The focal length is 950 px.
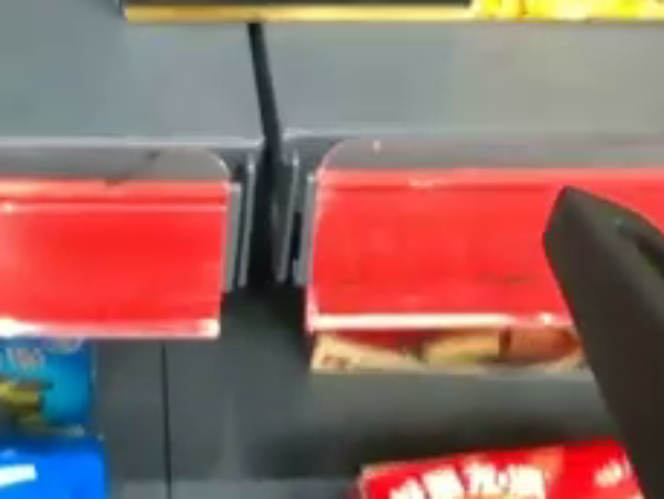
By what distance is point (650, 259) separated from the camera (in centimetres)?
11.9

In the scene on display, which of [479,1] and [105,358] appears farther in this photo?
[105,358]

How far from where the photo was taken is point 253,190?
22.7 cm

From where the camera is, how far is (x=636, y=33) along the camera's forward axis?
26.8 cm

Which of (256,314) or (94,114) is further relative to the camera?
(256,314)

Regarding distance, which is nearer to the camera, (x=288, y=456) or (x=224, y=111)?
(x=224, y=111)

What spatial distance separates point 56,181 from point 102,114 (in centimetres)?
2.1

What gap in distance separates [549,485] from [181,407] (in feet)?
0.775

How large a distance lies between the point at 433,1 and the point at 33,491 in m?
0.320

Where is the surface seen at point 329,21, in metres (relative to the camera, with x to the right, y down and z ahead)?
(-0.002, -0.060, 0.254)

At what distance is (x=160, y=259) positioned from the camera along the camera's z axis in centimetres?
22.4

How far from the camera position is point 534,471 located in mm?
534

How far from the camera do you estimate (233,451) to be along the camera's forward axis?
0.626m

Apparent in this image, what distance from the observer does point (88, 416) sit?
57.8 cm

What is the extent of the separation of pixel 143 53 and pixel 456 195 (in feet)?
0.277

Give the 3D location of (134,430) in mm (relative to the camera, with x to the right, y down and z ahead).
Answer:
(-131, 121, 620)

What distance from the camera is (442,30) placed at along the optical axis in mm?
257

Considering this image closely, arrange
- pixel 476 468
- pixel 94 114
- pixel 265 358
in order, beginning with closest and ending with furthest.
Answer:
pixel 94 114
pixel 476 468
pixel 265 358

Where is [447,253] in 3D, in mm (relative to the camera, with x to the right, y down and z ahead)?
(26, 1, 238)

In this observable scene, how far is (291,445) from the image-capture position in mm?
636

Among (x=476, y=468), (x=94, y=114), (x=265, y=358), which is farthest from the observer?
(x=265, y=358)

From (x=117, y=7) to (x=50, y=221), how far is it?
0.067 m

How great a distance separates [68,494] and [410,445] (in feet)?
0.871
